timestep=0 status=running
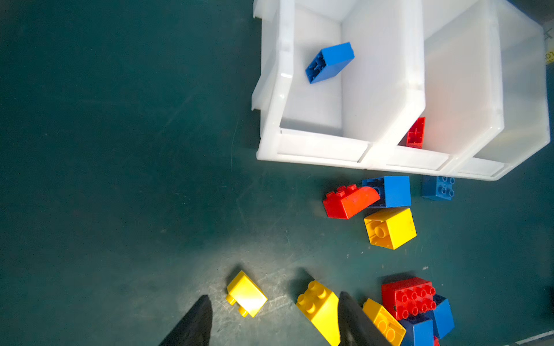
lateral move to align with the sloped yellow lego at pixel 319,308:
Right by 4.2 cm
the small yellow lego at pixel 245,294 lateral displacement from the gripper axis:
Left by 2.3 cm
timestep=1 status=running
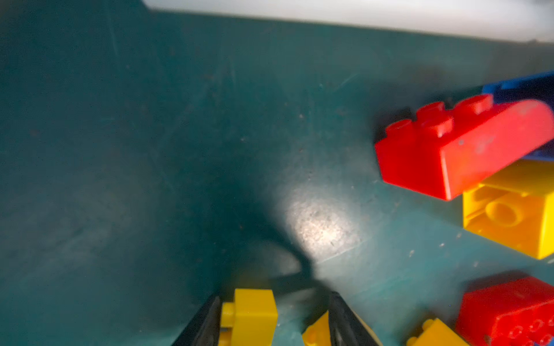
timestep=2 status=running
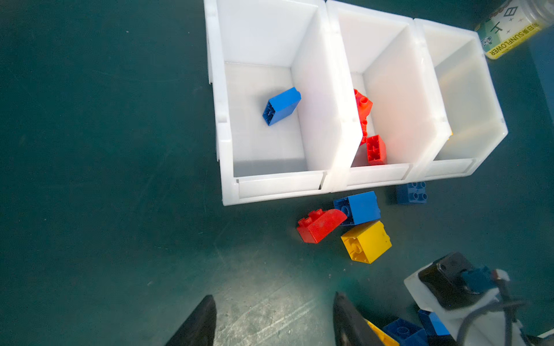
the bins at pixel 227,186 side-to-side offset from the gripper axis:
Left by 3.9 cm
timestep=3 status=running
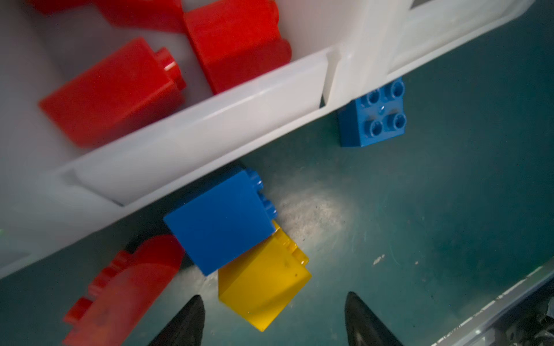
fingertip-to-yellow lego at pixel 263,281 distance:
0.8 cm
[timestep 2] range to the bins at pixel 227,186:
17.0 cm
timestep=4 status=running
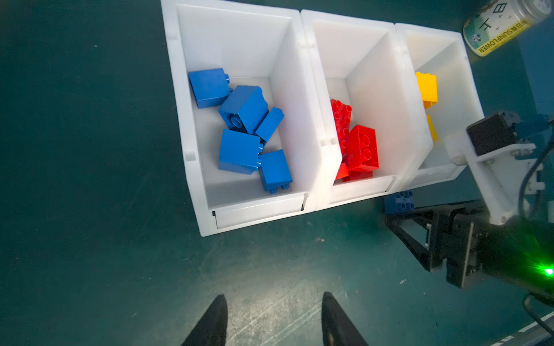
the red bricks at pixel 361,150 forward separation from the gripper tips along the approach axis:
16.4 cm
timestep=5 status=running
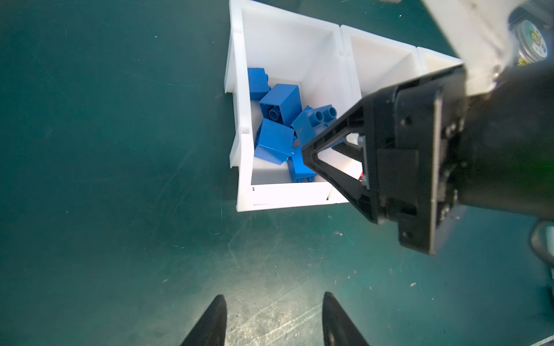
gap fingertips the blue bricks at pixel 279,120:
18.2 cm
